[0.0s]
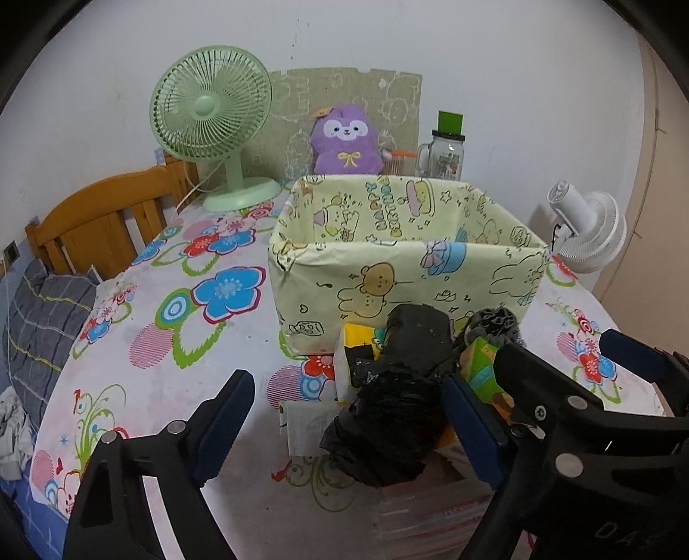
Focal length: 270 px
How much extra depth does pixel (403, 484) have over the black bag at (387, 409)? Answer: Around 2.0 cm.
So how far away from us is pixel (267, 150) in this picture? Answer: Around 54.1 cm.
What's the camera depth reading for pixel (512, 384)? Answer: Around 8.3 cm.
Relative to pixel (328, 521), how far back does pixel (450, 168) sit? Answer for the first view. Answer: Around 35.2 cm.
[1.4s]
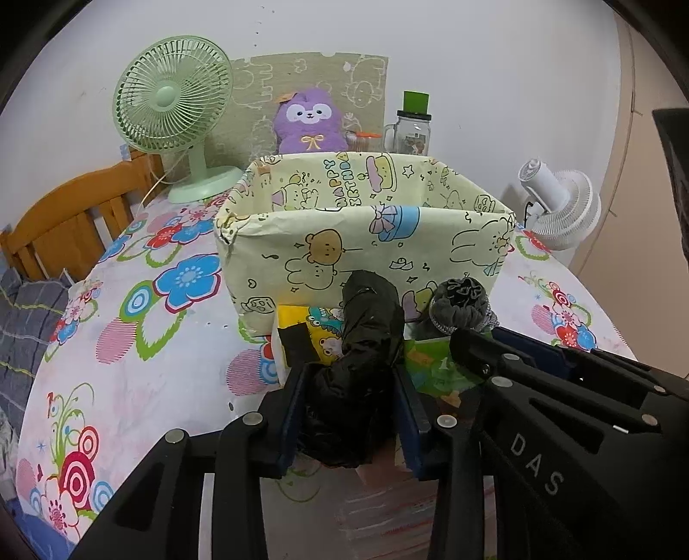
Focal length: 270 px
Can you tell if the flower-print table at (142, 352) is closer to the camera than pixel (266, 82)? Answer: Yes.
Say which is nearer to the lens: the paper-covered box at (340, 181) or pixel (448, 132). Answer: The paper-covered box at (340, 181).
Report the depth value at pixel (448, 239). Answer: Around 15.0 cm.
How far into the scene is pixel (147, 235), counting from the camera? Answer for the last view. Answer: Around 32.1 cm.
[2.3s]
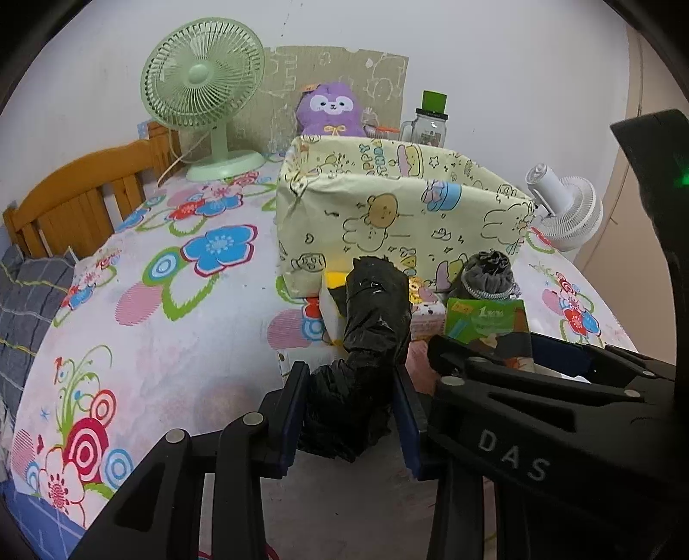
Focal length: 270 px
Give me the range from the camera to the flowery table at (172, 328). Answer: Around 17.4 cm.
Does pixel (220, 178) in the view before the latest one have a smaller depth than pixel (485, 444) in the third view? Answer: No.
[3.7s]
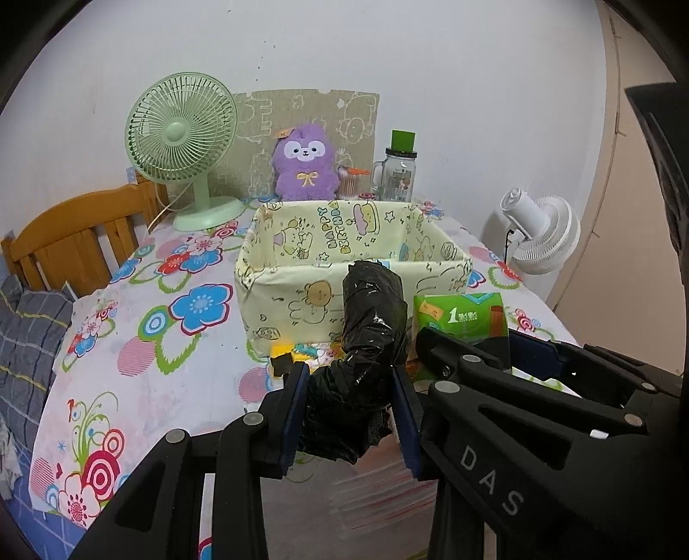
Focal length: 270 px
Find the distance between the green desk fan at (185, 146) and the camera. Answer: Around 33.0 cm.
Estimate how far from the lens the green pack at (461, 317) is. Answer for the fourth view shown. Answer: Around 13.1 cm.
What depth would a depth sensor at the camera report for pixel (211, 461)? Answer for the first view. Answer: Around 6.2 cm.
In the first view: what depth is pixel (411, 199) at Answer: Around 26.6 cm.
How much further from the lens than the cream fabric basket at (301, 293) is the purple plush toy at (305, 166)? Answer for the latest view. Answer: Around 31.1 cm.
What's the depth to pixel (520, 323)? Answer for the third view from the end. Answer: Around 20.8 cm.
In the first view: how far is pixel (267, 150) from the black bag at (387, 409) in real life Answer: Around 63.0 cm.
